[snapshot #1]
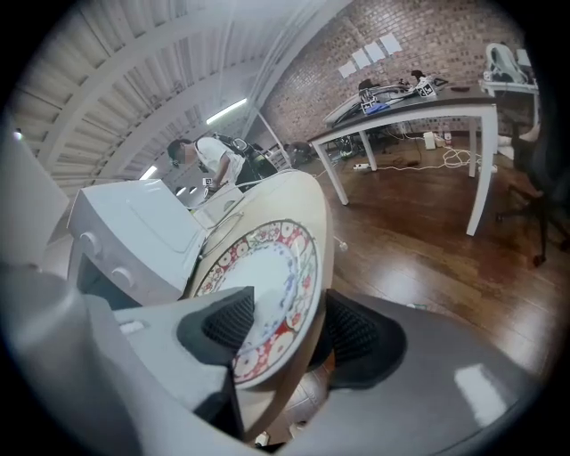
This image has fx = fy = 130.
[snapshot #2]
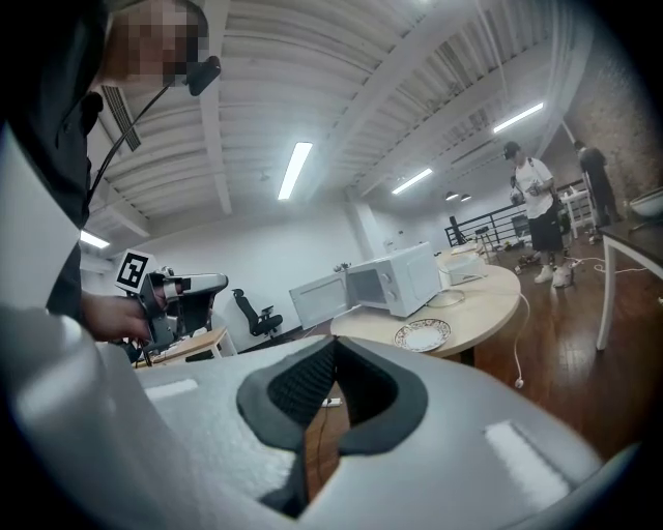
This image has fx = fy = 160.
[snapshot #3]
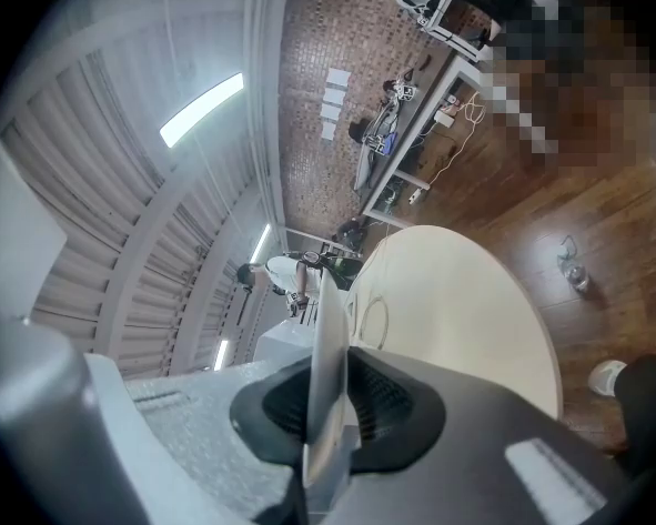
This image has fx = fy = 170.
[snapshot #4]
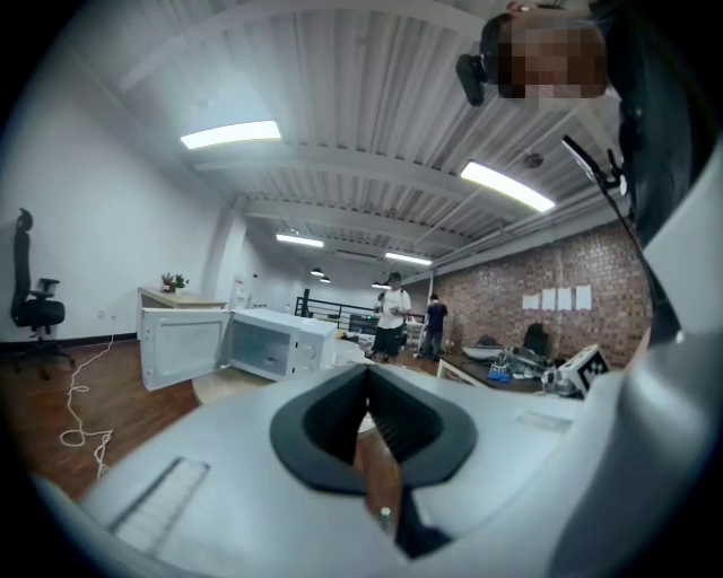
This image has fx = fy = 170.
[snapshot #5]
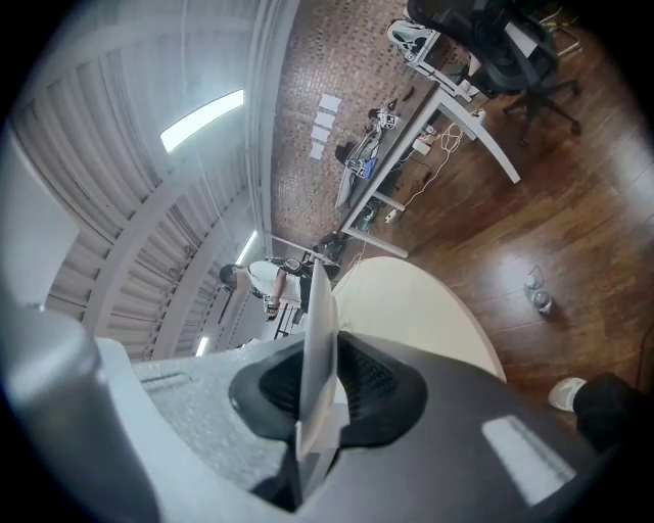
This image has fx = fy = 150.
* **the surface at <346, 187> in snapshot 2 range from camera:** 152.4 inches
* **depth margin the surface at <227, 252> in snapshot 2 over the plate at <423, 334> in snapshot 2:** 88.1 inches
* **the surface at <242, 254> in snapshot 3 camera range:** 157.9 inches
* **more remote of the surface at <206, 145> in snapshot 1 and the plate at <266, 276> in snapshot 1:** the surface at <206, 145> in snapshot 1
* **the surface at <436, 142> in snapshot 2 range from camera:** 102.6 inches
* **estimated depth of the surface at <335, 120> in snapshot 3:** 81.7 inches
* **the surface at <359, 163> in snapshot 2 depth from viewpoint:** 115.4 inches
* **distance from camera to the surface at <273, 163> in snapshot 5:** 107.9 inches
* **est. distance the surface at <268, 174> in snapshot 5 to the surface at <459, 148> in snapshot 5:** 128.5 inches
